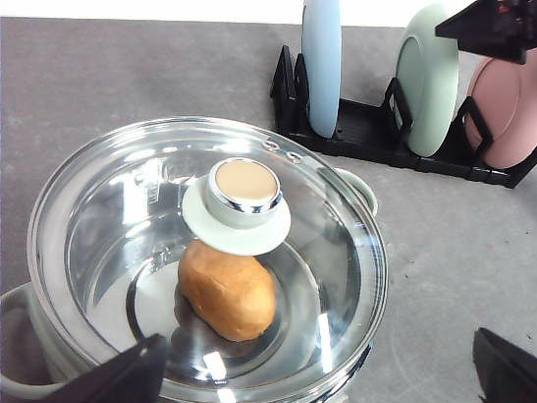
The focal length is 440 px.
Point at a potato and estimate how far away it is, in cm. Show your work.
Location: (228, 289)
Edges: (185, 250), (269, 325)
Size in the image = √((269 − 185)² + (325 − 250)²) = 113 px
Physical size ≈ 8.8 cm
Depth = focal length × physical size ÷ size in the image = 440 × 8.8 ÷ 113 = 34.3 cm
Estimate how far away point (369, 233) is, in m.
0.37
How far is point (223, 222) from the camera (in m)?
0.28
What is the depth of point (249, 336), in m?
0.35
